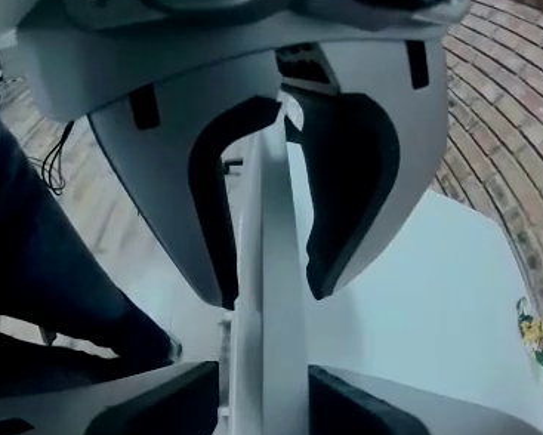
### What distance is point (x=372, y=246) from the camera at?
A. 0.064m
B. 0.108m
B. 0.108m

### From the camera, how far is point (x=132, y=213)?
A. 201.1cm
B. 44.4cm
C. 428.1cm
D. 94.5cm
D. 94.5cm

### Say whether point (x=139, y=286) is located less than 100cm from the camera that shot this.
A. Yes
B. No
A. Yes

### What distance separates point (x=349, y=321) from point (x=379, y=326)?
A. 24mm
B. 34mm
B. 34mm

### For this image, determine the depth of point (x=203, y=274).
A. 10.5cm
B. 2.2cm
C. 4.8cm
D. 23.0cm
A. 10.5cm

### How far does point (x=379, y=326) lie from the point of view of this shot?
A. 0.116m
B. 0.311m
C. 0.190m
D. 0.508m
C. 0.190m

